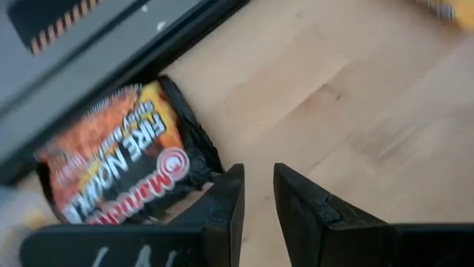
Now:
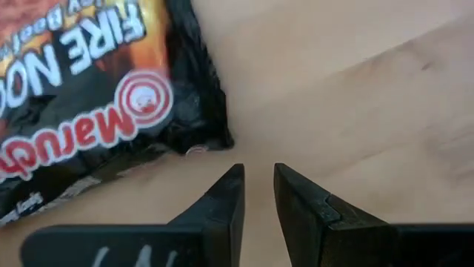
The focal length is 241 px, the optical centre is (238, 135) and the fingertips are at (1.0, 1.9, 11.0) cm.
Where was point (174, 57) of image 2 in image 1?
[184, 135]
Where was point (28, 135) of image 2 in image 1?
[115, 200]
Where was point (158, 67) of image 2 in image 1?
[177, 143]
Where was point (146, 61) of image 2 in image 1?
[169, 142]
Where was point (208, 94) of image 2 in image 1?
[208, 151]
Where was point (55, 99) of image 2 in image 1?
[126, 176]
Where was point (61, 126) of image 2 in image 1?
[131, 190]
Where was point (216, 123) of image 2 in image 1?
[216, 167]
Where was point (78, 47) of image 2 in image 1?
[133, 145]
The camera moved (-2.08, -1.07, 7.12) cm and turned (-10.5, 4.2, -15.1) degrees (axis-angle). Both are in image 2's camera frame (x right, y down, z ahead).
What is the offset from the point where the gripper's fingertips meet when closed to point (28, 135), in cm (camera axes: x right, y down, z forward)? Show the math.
Match in image 1: (115, 200)
Lens distortion: small
Without the rotation = (115, 200) rotated by (10.5, -4.2, 15.1) degrees = (87, 120)
Disparity in x = 87 - 28 = 59 px
Pixels from centre = 87 - 238 = -151 px
Depth = (focal length * move right - pixels from centre * move ahead) / disparity = (241 * (-2.08) - (-151) * 7.12) / 59 = (-501.28 - (-1075.12)) / 59 = 573.84 / 59 = 9.7 cm
Right of the camera ≈ -8.6 cm
Down from the camera ≈ 0.0 cm
From the fingertips = (right, down, depth) - fingertips = (-8.6, 0.0, 9.7) - (1.0, 1.9, 11.0) = (-9.6, -1.9, -1.3) cm
Between the fingers? no
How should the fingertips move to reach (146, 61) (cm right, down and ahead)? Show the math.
Match in image 1: (169, 142)
Lens distortion: small
Without the rotation = (169, 142) rotated by (10.5, -4.2, 15.1) degrees = (155, 76)
Disparity in y = 76 - 61 = 15 px
Pixels from centre = 76 - 135 = -59 px
Depth = (focal length * move down - pixels from centre * move ahead) / disparity = (241 * (-1.07) - (-59) * 7.12) / 15 = (-257.87 - (-420.08)) / 15 = 162.21 / 15 = 10.8 cm
Right of the camera = (x - centre x) * depth / focal length = (146 - 238) * 10.8 / 241 = -4.1 cm
Down from the camera = (y - centre y) * depth / focal length = (61 - 135) * 10.8 / 241 = -3.3 cm
From the fingertips = (right, down, depth) - fingertips = (-4.1, -3.3, 10.8) - (1.0, 1.9, 11.0) = (-5.1, -5.2, -0.2) cm
Between the fingers? no
